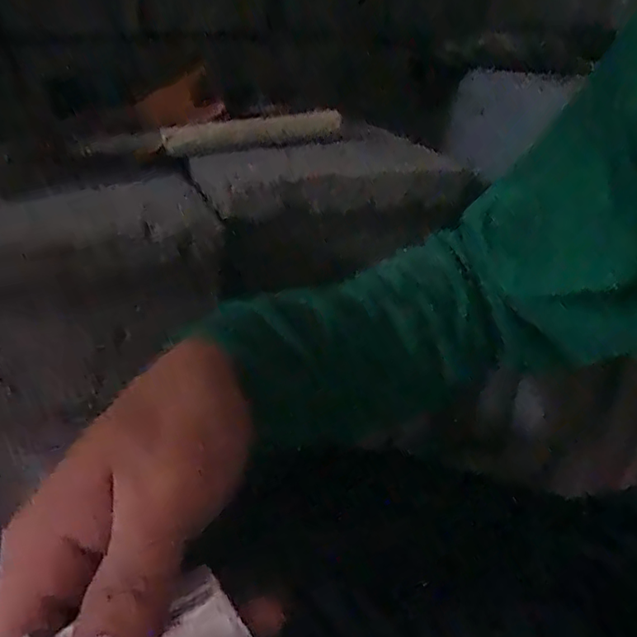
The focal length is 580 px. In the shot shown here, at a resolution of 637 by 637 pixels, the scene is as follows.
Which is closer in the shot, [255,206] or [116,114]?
[255,206]

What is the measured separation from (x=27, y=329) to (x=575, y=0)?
0.855 metres

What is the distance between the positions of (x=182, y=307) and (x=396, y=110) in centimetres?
46.4

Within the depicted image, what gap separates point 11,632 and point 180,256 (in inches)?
9.25

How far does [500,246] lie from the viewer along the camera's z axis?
357 millimetres

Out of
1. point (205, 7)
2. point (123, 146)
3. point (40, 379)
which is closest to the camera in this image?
point (40, 379)

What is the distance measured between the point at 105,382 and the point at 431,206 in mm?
278

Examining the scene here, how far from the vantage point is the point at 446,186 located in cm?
45.7

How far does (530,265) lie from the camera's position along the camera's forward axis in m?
0.347

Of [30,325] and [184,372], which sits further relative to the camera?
[30,325]

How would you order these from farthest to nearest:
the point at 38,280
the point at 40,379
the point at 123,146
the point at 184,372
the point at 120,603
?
1. the point at 123,146
2. the point at 40,379
3. the point at 38,280
4. the point at 184,372
5. the point at 120,603

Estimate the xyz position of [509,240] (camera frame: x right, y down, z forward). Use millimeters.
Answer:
(116, -47, 355)

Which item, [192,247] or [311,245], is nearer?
[192,247]

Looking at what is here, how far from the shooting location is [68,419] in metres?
0.405

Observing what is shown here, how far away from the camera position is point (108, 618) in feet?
0.512

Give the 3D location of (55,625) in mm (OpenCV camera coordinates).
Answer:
(-75, 88, 167)

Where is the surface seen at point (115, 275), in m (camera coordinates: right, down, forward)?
(-0.123, -0.026, 0.352)

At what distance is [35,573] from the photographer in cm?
16.8

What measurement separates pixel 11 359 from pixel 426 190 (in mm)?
311

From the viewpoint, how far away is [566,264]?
337 millimetres

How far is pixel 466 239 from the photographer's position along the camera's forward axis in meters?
0.362

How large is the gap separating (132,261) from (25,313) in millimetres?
77

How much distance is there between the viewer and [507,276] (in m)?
0.349
